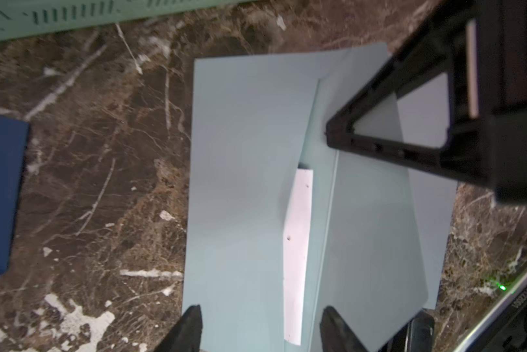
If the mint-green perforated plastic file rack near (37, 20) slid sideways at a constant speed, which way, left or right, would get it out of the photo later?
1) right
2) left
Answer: 1
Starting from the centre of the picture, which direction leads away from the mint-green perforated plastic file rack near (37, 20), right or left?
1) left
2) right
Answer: 2
